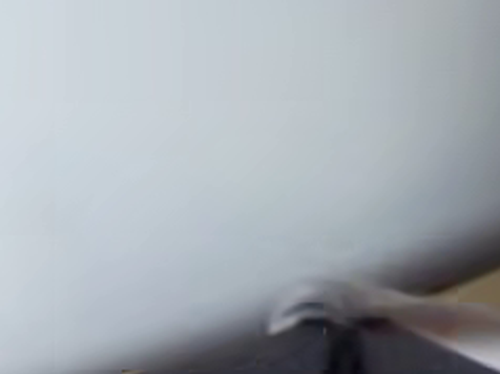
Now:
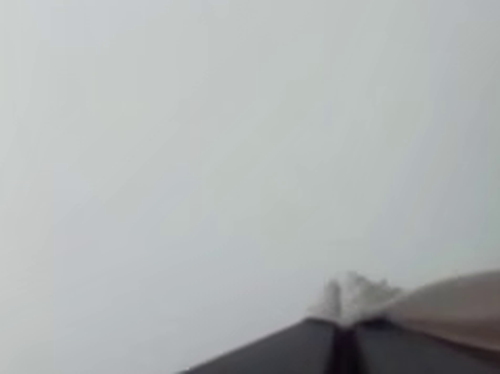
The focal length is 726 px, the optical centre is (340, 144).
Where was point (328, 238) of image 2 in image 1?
[76, 267]
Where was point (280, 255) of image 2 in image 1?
[49, 280]
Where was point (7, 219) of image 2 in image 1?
out of view
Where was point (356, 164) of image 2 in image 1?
[84, 225]
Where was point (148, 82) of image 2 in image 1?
out of view
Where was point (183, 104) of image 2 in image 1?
out of view
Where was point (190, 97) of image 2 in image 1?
out of view
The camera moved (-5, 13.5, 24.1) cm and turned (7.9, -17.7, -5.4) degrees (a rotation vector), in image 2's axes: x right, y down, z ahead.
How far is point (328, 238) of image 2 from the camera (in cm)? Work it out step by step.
Same point in image 1: (76, 267)
Lens distortion: too large to triangulate
Depth by eye ≈ 41.6 cm
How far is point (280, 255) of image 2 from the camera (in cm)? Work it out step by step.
Same point in image 1: (49, 280)
Lens distortion: too large to triangulate
Depth by eye ≈ 41.8 cm
